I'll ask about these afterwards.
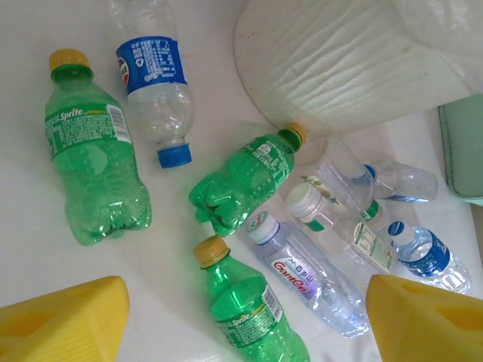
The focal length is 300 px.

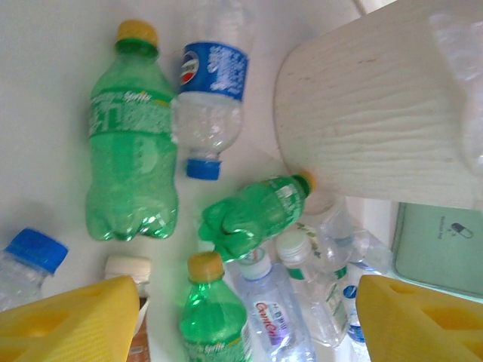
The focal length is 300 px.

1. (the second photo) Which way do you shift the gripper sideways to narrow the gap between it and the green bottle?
Left.
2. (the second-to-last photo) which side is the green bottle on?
Left.
